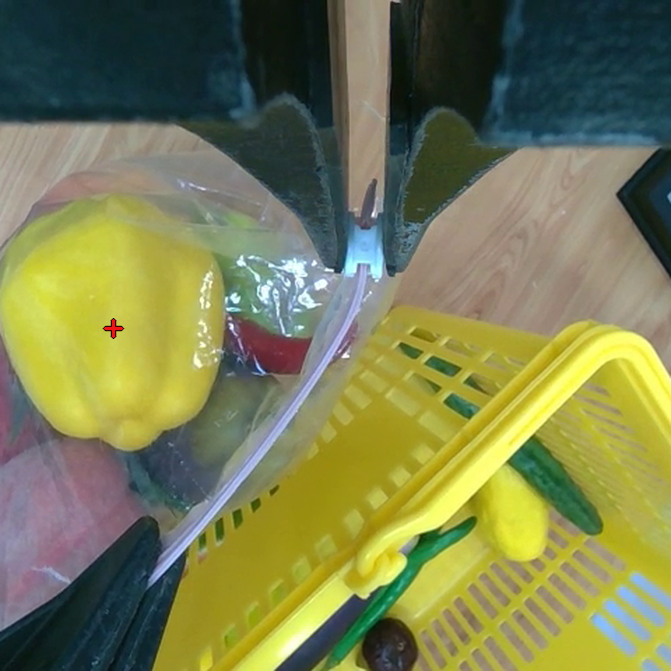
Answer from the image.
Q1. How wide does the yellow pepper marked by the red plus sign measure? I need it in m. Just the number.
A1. 0.077

